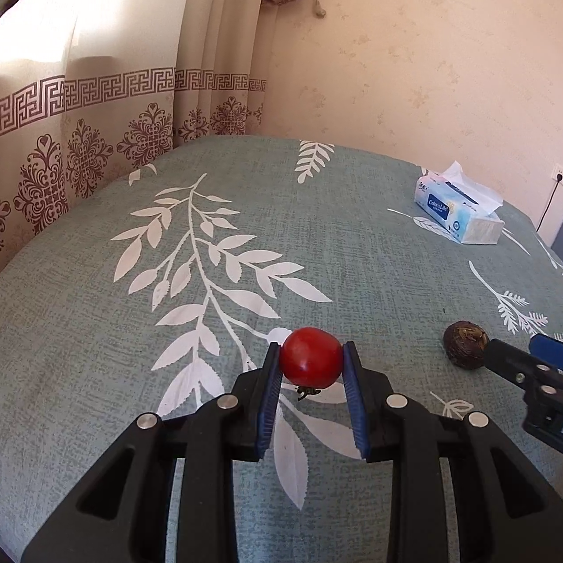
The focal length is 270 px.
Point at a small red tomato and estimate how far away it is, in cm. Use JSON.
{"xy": [312, 356], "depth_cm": 10.5}
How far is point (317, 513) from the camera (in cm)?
9.4
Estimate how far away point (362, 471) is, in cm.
11.4
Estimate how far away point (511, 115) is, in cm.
79.4
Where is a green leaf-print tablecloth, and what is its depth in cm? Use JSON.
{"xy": [209, 263], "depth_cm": 21.5}
